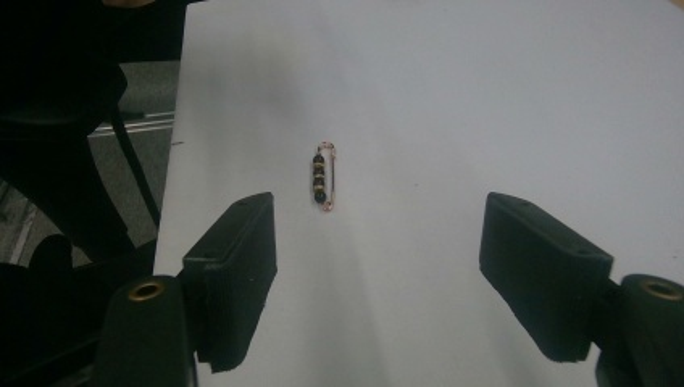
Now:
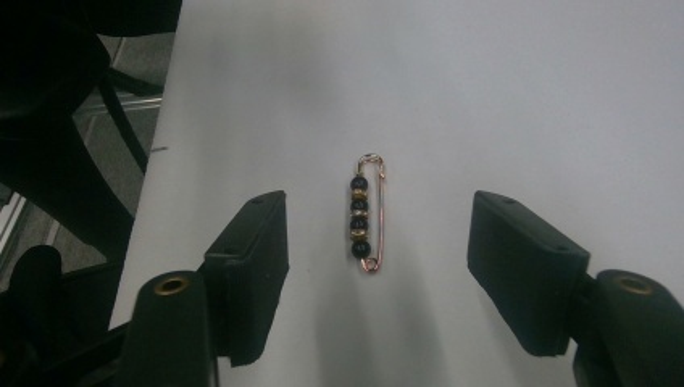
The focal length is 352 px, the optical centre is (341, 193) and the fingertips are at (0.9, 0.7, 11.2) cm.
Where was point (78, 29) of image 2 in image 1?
[105, 62]
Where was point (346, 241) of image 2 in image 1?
[310, 193]
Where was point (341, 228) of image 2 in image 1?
[307, 186]
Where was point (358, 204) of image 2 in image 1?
[318, 171]
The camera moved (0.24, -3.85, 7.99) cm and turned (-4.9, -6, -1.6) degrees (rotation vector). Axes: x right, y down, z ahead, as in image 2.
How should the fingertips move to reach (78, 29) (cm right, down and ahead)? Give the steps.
Same point in image 1: (105, 62)
Lens distortion: small
With the camera's turn undone = (105, 62) rotated by (4.9, 6, 1.6) degrees = (152, 30)
Disparity in x = 152 - 78 = 74 px
Pixels from centre = 152 - 341 = -189 px
Depth = (focal length * move right - pixels from centre * move ahead) / disparity = (352 * 0.24 - (-189) * 7.99) / 74 = (84.48 - (-1510.11)) / 74 = 1594.59 / 74 = 21.5 cm
Right of the camera ≈ -16.3 cm
Down from the camera ≈ -10.1 cm
Offset = (right, down, depth) - fingertips = (-16.3, -10.1, 21.5) - (0.9, 0.7, 11.2) = (-17.2, -10.8, 10.3) cm
Between the fingers? no
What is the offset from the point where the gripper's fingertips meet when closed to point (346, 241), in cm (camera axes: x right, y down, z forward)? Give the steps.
Same point in image 1: (310, 193)
Lens distortion: small
With the camera's turn undone = (310, 193) rotated by (4.9, 6, 1.6) degrees = (347, 163)
Disparity in y = 163 - 241 = -78 px
Pixels from centre = 163 - 193 = -30 px
Depth = (focal length * move down - pixels from centre * move ahead) / disparity = (352 * (-3.85) - (-30) * 7.99) / (-78) = (-1355.2 - (-239.7)) / (-78) = -1115.5 / (-78) = 14.3 cm
Right of the camera = (x - centre x) * depth / focal length = (346 - 341) * 14.3 / 352 = 0.2 cm
Down from the camera = (y - centre y) * depth / focal length = (241 - 193) * 14.3 / 352 = 2.0 cm
Offset = (right, down, depth) - fingertips = (0.2, 2.0, 14.3) - (0.9, 0.7, 11.2) = (-0.7, 1.3, 3.1) cm
Between the fingers? no
